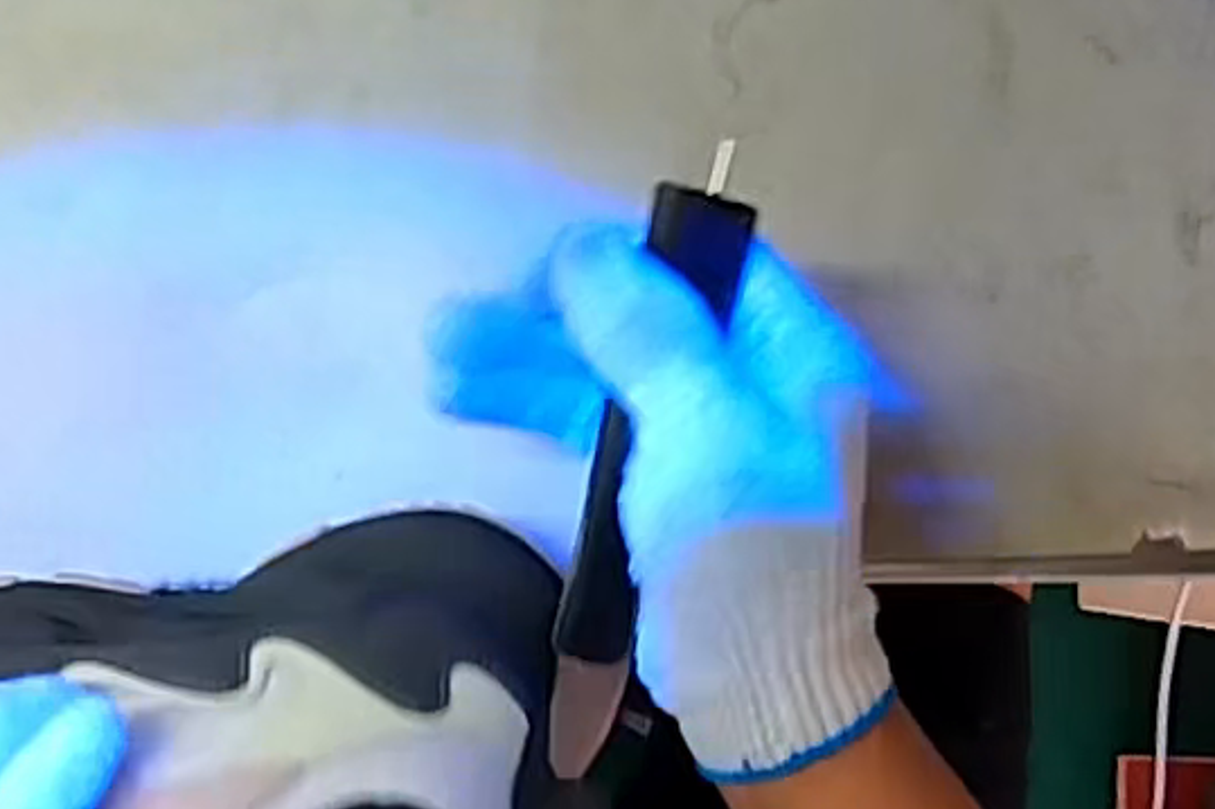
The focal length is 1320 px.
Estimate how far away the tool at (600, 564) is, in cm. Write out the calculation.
Edge pixels: (720, 145), (568, 781)
Real size parallel to the image plane: about 18.1 cm
Size in the image = sqrt((720 - 568)^2 + (781 - 145)^2) = 654 px
Depth = focal length * real size / size in the image = 1320 * 18.1 / 654 = 36.5 cm
